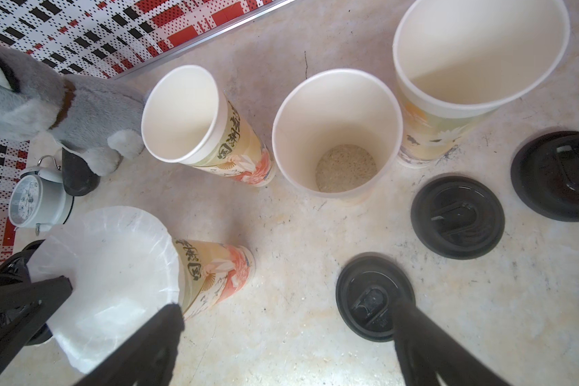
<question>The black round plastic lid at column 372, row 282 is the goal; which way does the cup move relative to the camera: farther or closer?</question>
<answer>Farther.</answer>
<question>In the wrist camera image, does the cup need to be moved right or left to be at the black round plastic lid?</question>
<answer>Left.</answer>
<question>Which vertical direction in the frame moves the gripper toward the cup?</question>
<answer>Up.</answer>
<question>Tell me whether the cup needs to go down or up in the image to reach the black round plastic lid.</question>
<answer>Down.</answer>
